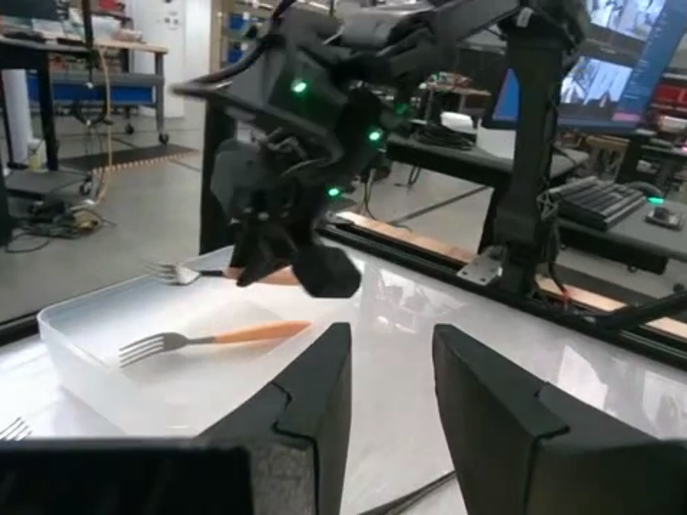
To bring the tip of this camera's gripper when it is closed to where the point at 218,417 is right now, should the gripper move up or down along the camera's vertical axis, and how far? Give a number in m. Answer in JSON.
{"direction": "down", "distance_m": 0.121}

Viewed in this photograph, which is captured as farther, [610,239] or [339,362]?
[610,239]

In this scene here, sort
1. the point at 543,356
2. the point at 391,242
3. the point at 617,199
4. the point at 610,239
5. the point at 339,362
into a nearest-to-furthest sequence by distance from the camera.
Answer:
the point at 339,362 → the point at 543,356 → the point at 391,242 → the point at 610,239 → the point at 617,199

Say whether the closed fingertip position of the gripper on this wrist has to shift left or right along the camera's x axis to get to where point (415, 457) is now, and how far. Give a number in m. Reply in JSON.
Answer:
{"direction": "right", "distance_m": 0.051}

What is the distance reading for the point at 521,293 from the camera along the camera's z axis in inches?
27.50

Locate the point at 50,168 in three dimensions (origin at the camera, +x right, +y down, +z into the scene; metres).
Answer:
(-2.062, -0.630, 3.281)

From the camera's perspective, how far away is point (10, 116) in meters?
3.053

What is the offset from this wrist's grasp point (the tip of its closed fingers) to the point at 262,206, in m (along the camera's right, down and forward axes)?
(-0.073, -0.058, 0.240)

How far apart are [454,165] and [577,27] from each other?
576 millimetres

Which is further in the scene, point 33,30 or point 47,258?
point 33,30

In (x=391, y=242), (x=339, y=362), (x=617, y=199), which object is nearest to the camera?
(x=339, y=362)

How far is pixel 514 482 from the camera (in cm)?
6.4

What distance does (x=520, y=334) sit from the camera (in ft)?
2.038

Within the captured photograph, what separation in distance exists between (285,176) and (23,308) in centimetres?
212.9

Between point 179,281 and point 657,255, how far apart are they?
2.893 ft

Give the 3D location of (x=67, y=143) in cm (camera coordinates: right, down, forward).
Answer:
(-221.1, -91.3, 374.0)

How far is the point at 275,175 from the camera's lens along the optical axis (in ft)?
1.161

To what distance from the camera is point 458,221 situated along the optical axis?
12.060ft

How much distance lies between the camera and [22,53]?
2.751m

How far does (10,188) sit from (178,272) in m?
2.995

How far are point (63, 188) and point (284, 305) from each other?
10.120ft

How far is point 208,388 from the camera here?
43.9 centimetres

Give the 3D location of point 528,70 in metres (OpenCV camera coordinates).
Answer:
(0.217, -0.219, 0.538)

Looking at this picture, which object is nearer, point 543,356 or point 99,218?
point 543,356

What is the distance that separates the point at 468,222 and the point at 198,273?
3.347 metres

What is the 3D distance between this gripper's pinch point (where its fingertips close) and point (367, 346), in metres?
0.442

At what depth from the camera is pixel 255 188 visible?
1.130 feet
